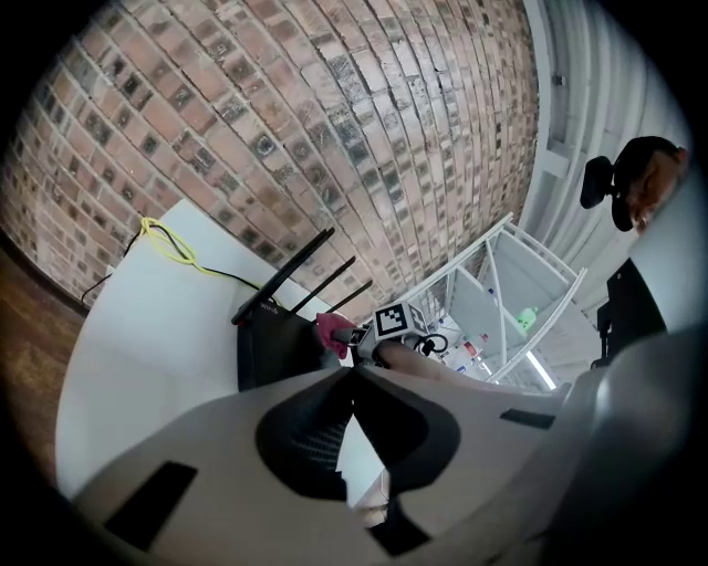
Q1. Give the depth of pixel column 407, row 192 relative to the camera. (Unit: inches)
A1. Roughly 20.6 inches.

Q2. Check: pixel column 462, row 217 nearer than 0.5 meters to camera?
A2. No.

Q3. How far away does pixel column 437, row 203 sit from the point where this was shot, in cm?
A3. Roughly 60.9 centimeters.

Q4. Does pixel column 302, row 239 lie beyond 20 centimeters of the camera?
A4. Yes.

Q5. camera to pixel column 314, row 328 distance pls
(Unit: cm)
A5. Roughly 40.6 centimeters.

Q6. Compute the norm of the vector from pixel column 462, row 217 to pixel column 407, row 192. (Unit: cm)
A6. Roughly 42.6 centimeters.

